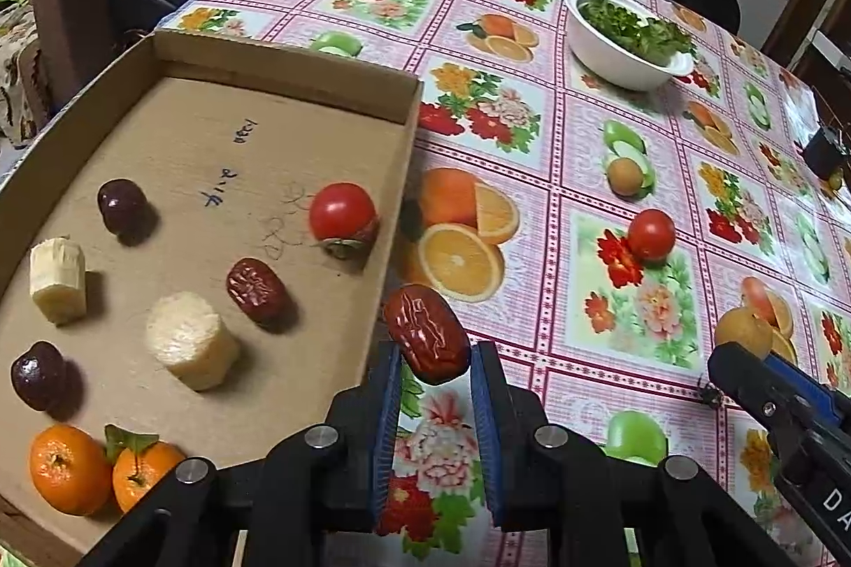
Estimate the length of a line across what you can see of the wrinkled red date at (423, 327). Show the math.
Physical size ≈ 3.1 cm
Edge pixels: (399, 288), (455, 378)
Size in the image = √((455 − 399)² + (378 − 288)²) = 106 px
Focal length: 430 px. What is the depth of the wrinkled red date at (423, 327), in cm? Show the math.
Depth = focal length × physical size ÷ size in the image = 430 × 3.1 ÷ 106 = 12.6 cm
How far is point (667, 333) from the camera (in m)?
0.225
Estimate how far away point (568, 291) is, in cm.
22.9
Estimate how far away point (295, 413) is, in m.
0.159
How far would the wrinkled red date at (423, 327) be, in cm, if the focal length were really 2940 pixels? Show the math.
Depth = focal length × physical size ÷ size in the image = 2940 × 3.1 ÷ 106 = 86.0 cm
